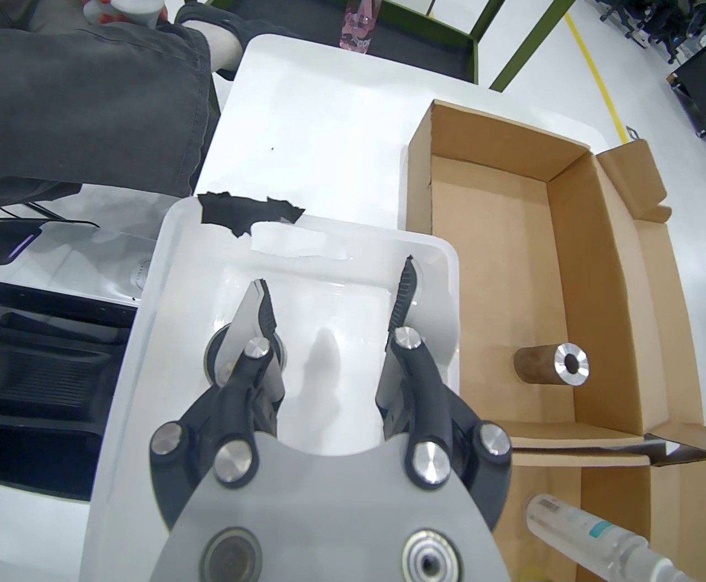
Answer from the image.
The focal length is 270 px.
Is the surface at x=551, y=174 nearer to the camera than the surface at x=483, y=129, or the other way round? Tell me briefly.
It's the surface at x=483, y=129.
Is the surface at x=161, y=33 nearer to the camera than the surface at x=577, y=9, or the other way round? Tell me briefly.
It's the surface at x=161, y=33.
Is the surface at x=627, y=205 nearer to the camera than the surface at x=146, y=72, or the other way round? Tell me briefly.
It's the surface at x=146, y=72.
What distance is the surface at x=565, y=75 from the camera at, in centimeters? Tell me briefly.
About 163.4 cm.
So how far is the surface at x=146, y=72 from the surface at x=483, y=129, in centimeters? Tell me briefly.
Close to 42.2 cm.
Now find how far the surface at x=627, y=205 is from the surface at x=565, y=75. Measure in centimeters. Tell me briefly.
Approximately 207.0 cm.
